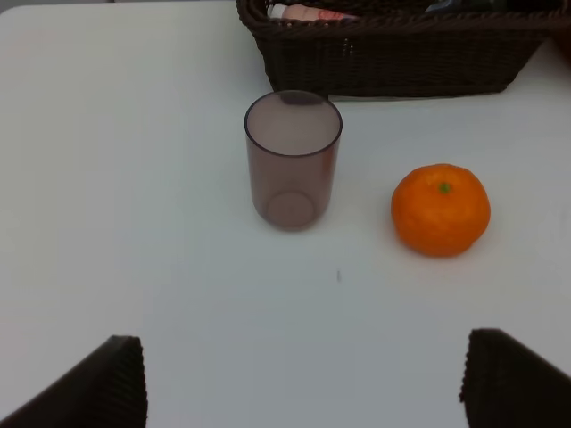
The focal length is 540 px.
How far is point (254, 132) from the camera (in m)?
0.397
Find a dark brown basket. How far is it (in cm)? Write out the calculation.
Pixel: (401, 62)
Opposite edges: (258, 49), (537, 49)
Apparent span = 537 - 258 = 279 px
Actual span: about 24.8 cm
Distance = focal length * actual span / apparent span = 540 * 24.8 / 279 = 48.0 cm
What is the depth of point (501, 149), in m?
0.505
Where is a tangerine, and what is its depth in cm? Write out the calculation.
Pixel: (442, 209)
Opposite edges: (391, 210), (490, 210)
Apparent span = 490 - 391 = 99 px
Actual span: about 7.3 cm
Distance = focal length * actual span / apparent span = 540 * 7.3 / 99 = 39.8 cm
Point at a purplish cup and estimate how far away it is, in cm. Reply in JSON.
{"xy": [293, 160], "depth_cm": 36.9}
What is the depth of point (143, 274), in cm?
41.8
